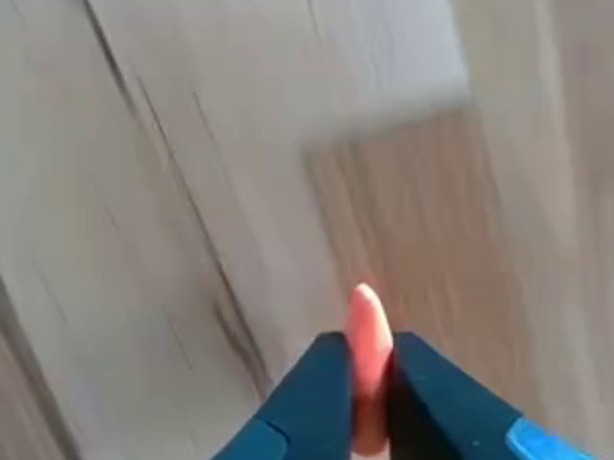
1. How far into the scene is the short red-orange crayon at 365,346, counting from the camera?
4.0 in.
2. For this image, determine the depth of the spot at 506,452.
2.6 in.
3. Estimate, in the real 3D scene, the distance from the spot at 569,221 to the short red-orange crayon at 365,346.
1.9 in.
